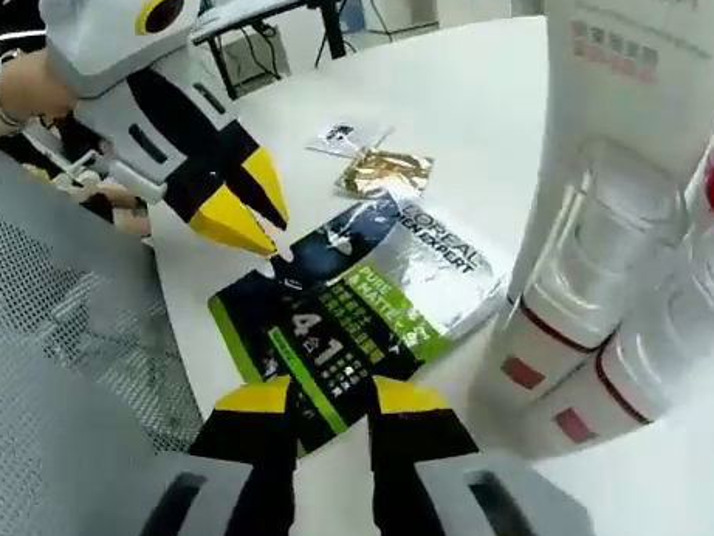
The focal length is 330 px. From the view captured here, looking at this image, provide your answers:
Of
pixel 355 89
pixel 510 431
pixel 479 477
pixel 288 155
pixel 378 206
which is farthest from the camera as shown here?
pixel 355 89

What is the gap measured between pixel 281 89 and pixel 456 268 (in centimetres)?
37.2

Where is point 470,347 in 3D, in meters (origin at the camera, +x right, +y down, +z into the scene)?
(0.057, 0.041, 0.154)

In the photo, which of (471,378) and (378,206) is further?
(378,206)

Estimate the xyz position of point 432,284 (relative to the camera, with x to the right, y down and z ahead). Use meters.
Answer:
(0.042, 0.009, 0.177)

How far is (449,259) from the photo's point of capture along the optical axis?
18.5cm

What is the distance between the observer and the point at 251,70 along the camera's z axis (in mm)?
1865

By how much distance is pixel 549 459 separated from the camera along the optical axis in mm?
112

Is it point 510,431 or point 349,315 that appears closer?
point 510,431

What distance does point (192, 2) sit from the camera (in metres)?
0.100

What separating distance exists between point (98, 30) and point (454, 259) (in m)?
0.213

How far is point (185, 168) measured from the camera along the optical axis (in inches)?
5.35

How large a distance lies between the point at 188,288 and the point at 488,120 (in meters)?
0.303

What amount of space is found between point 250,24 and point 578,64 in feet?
1.592

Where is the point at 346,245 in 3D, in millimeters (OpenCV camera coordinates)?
(-7, -14, 205)

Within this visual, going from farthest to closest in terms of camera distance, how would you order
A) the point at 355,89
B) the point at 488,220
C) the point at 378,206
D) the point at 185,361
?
the point at 355,89, the point at 378,206, the point at 488,220, the point at 185,361

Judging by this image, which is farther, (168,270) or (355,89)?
(355,89)

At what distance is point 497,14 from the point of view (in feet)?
5.584

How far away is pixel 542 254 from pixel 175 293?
0.216m

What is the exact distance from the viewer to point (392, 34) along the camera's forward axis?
9.153 ft

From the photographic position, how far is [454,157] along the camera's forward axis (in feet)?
0.813

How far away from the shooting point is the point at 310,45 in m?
1.627

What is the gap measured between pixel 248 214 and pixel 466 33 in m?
0.614
